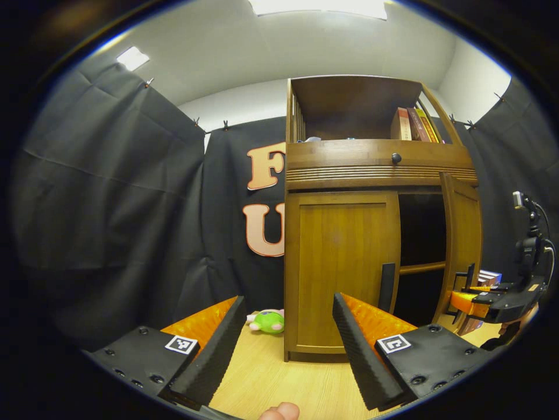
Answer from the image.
Between the spot at pixel (248, 76) and the spot at pixel (367, 269), the more distant from the lens is the spot at pixel (248, 76).
The camera is separated from the spot at pixel (327, 321) by 39.2 cm.
The distance of the spot at pixel (291, 244) from the spot at pixel (255, 220) is about 61.5 cm.
A straight line from the spot at pixel (367, 269) to the spot at pixel (392, 109) would be 84.4 cm long.
